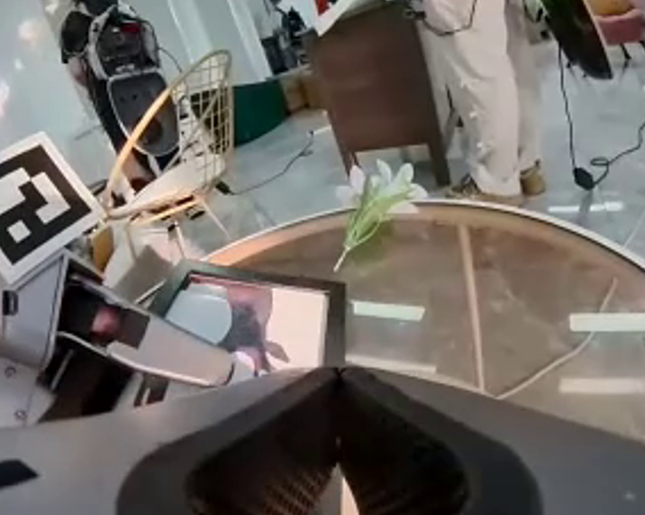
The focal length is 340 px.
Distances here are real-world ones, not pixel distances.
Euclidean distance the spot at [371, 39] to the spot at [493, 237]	105 cm
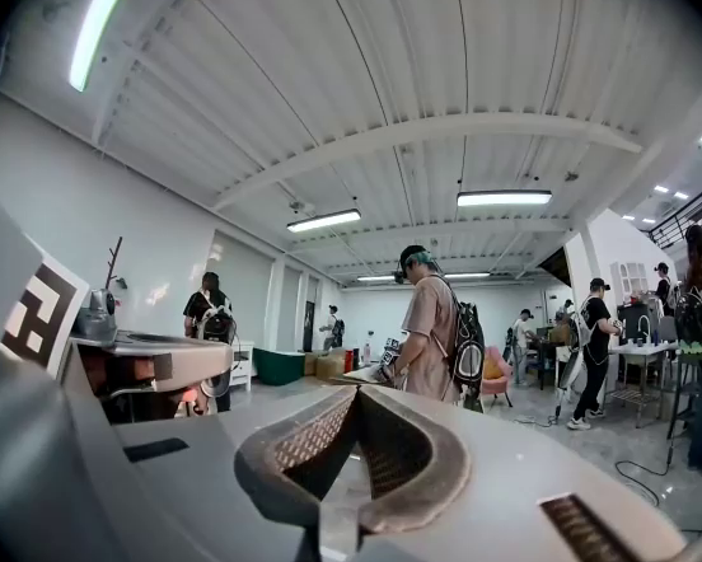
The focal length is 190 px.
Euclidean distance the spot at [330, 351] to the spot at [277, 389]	156 cm
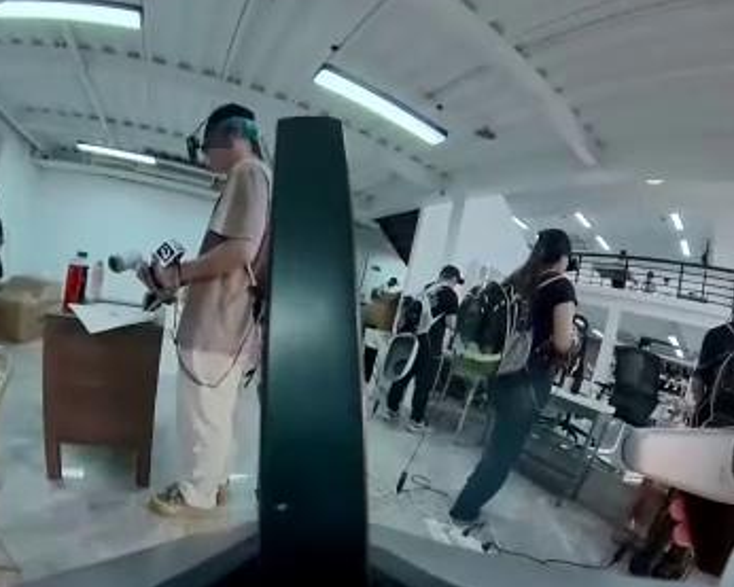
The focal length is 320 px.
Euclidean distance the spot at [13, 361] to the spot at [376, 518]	298 cm
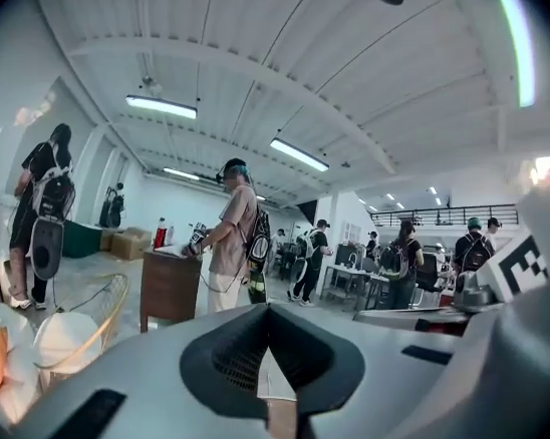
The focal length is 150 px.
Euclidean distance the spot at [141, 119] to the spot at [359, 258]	531 cm
